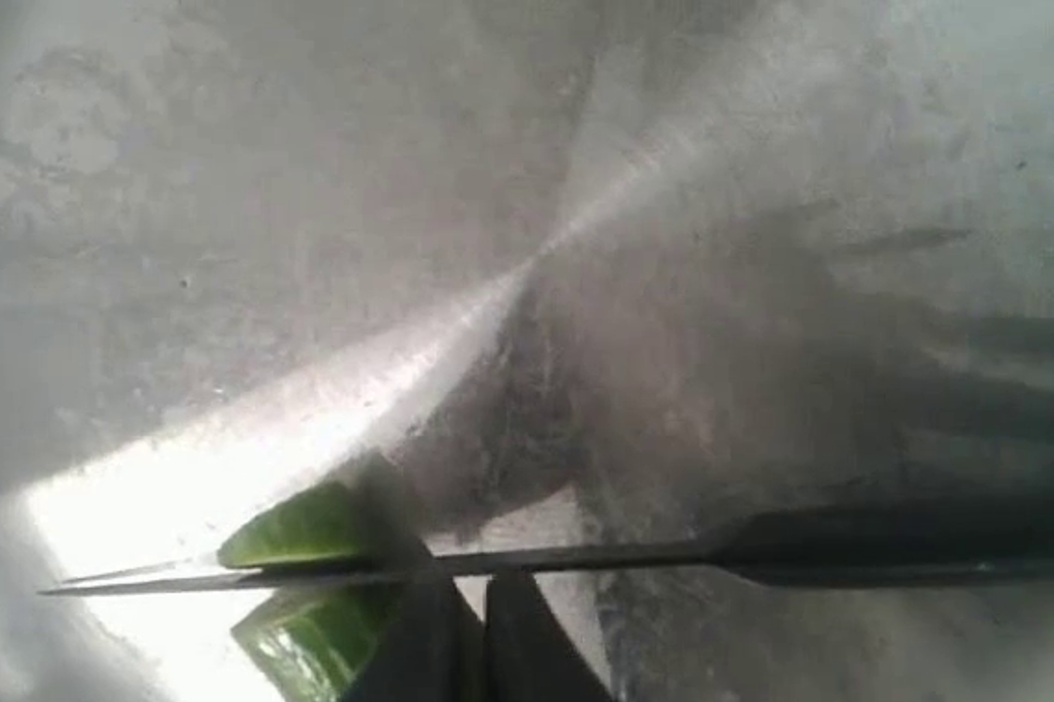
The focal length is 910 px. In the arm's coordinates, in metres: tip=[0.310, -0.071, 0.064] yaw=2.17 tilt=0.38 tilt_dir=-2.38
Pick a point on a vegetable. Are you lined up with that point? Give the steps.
Vegetable: pixel (298, 531)
Spot straight below the gripper: (484, 576)
Offset right in the image ≈ -0.028 m
Offset up in the image ≈ 0.011 m
Image right, in the arm's axes = (cos(yaw), sin(yaw)) = (cos(2.17), sin(2.17)) = (-0.564, 0.826)
Image up, in the arm's axes = (-sin(yaw), cos(yaw)) = (-0.826, -0.564)
Move = offset right × image right + offset up × image up = -0.028 × (-0.564, 0.826) + 0.011 × (-0.826, -0.564) = (0.007, -0.029) m
Target = tip + move = (0.310, -0.071) + (0.007, -0.029) = (0.317, -0.100) m
Length of the move = √(0.007² + (-0.029)²) = 0.030 m
Lined up (within 0.02 m)? 0.030 ≥ 0.02, so no
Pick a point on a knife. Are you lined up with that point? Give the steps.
Knife: pixel (611, 555)
Spot straight below the gripper: (484, 576)
Offset right in the image ≈ 0.022 m
Offset up in the image ≈ 0.004 m
Image right, in the arm's axes = (cos(yaw), sin(yaw)) = (cos(2.17), sin(2.17)) = (-0.564, 0.826)
Image up, in the arm's axes = (-sin(yaw), cos(yaw)) = (-0.826, -0.564)
Move = offset right × image right + offset up × image up = 0.022 × (-0.564, 0.826) + 0.004 × (-0.826, -0.564) = (-0.016, 0.016) m
Target = tip + move = (0.310, -0.071) + (-0.016, 0.016) = (0.294, -0.055) m
Length of the move = √((-0.016)² + 0.016²) = 0.023 m
Lined up (within 0.02 m)? 0.023 ≥ 0.02, so no
